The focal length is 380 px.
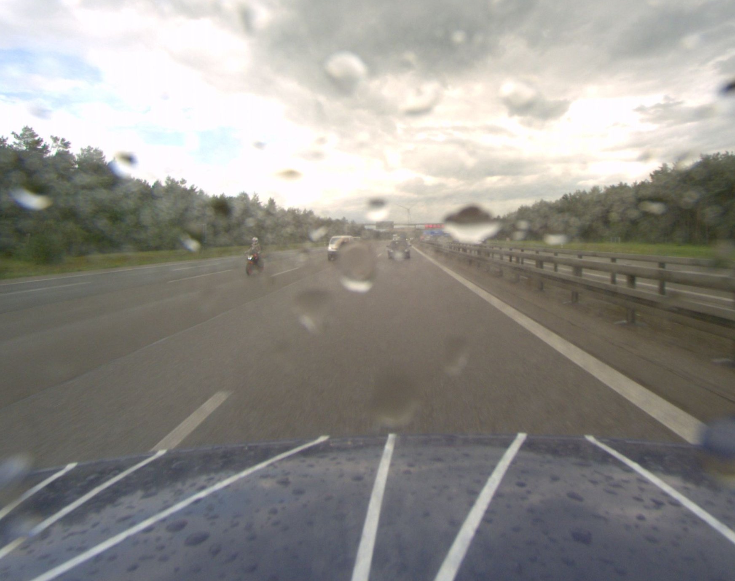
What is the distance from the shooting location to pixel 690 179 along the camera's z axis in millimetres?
56197

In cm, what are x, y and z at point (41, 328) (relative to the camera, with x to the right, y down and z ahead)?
(-663, 71, 851)

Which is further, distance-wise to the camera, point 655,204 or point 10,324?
point 655,204

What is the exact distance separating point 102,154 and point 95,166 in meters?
2.01

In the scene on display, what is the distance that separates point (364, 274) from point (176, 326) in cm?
999

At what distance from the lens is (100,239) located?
44.6m

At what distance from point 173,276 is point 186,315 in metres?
11.9

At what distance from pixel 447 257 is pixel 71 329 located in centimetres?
2372

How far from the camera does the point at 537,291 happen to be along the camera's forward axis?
35.3 feet

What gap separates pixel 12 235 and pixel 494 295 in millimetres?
43198

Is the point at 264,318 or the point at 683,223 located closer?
the point at 264,318

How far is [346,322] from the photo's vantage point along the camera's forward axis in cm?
781

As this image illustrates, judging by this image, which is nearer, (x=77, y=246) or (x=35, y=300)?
(x=35, y=300)

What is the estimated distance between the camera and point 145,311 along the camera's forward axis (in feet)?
32.9

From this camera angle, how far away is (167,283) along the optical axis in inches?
655

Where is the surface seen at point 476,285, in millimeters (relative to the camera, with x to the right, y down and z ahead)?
(3610, -204, 12365)

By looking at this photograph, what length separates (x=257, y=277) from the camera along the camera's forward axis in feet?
58.6

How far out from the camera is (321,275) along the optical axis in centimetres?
1739

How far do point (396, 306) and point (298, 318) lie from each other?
240 centimetres

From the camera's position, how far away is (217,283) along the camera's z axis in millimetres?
15926

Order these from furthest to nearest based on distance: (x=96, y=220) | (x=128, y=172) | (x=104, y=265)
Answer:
(x=128, y=172), (x=96, y=220), (x=104, y=265)

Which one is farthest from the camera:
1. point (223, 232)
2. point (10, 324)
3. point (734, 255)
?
point (223, 232)

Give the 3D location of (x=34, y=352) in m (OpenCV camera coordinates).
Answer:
(-5.28, 0.93, 6.70)
